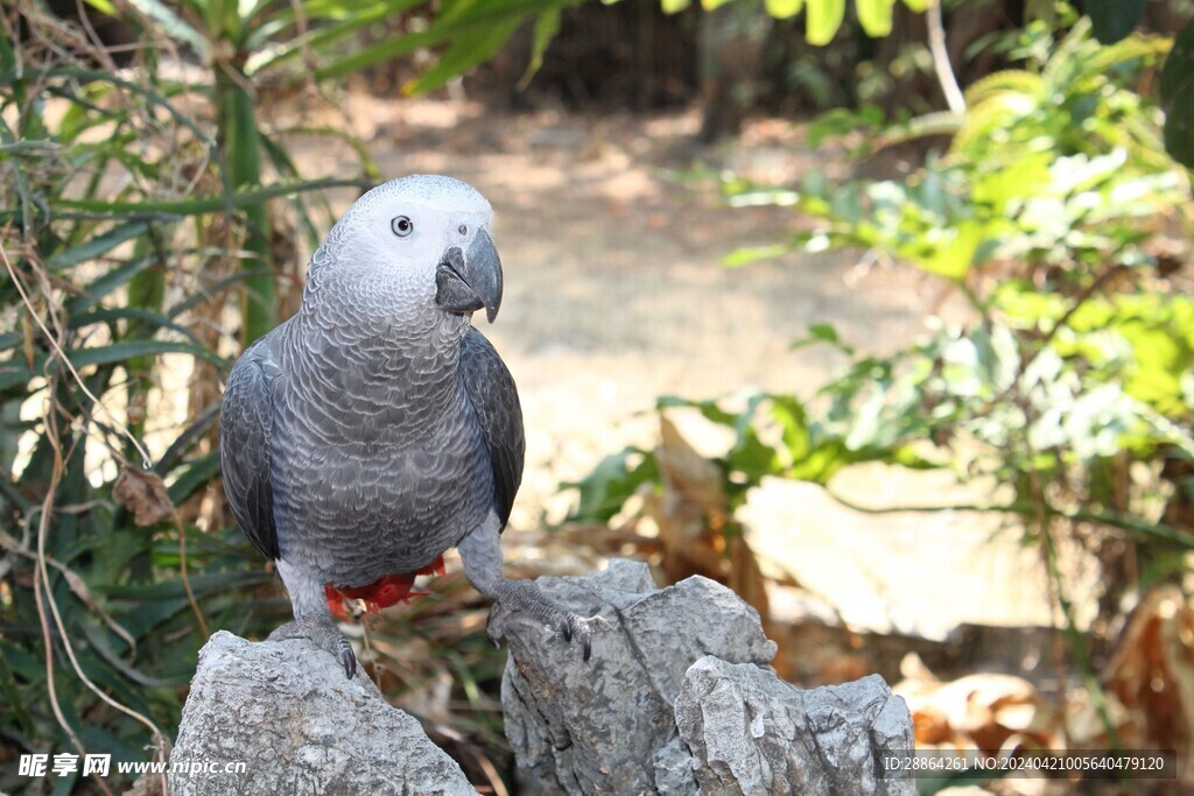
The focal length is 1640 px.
**Question:** To pick up the african grey parrot near 385,415, how wide is it across in cm? Answer in JSON.
**Answer:** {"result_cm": 14.1}

**Question:** Please tell me the depth of the african grey parrot near 385,415 as seen from the camera. Use cm. Answer in JSON.
**Answer:** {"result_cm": 75.7}

